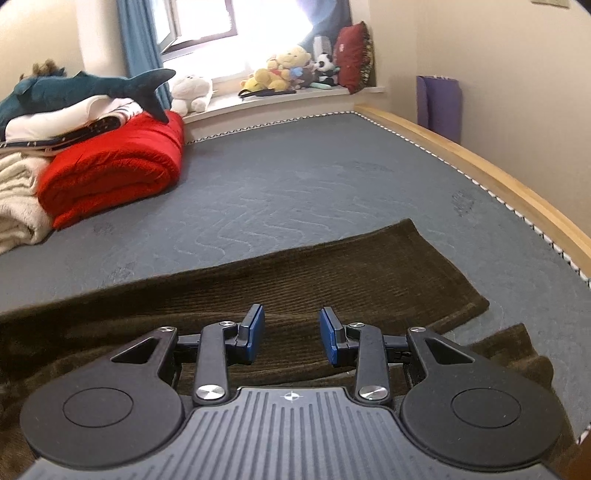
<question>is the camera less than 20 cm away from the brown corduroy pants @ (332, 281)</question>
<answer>No.</answer>
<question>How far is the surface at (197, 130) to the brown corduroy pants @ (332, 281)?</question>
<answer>That's roughly 111.0 cm.</answer>
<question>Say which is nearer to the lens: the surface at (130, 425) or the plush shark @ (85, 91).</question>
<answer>The closer one is the surface at (130, 425).</answer>
